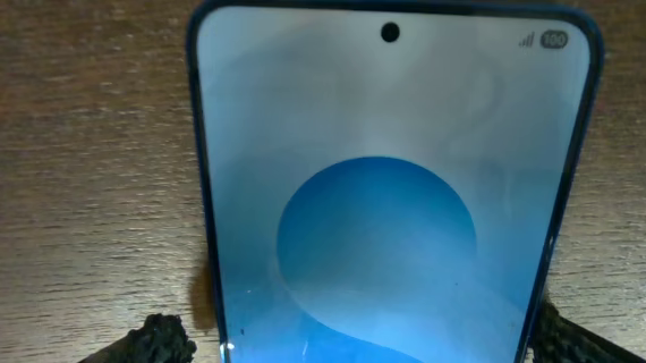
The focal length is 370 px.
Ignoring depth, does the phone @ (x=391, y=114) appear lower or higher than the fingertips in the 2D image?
higher
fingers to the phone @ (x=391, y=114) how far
0.057 m
